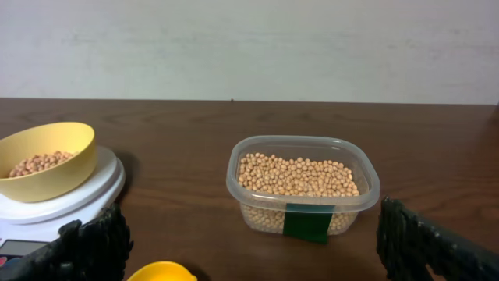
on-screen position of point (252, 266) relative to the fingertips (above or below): below
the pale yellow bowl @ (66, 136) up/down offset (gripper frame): down by 6.7 cm
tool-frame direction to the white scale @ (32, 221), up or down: down
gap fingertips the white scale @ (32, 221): 29.8 cm
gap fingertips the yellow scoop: 16.5 cm
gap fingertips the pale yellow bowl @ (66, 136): 34.9 cm
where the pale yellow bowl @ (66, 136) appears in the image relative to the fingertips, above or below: above
